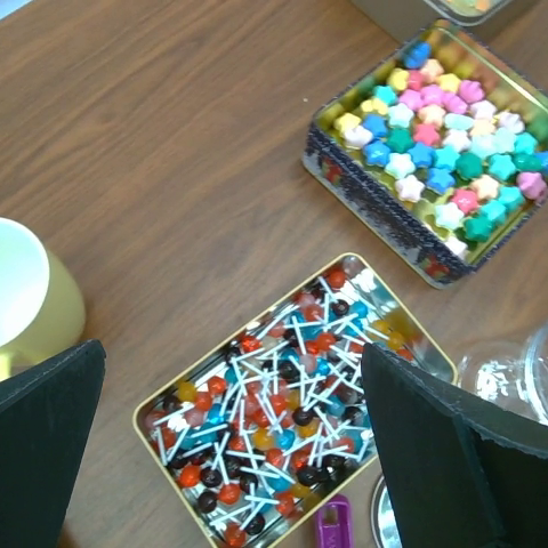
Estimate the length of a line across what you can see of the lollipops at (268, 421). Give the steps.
True size: about 18.7 cm
Edges: (180, 487), (391, 330)
Size in pixels = sqrt((391 - 180)^2 + (487 - 330)^2) = 263 px
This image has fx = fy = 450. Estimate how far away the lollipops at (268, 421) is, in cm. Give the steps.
Distance = focal length * true size / size in pixels = 450 * 18.7 / 263 = 32.0 cm
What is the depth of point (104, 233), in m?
0.366
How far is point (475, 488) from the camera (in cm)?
7.3
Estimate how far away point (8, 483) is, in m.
0.089
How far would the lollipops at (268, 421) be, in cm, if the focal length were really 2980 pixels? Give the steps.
Distance = focal length * true size / size in pixels = 2980 * 18.7 / 263 = 211.9 cm
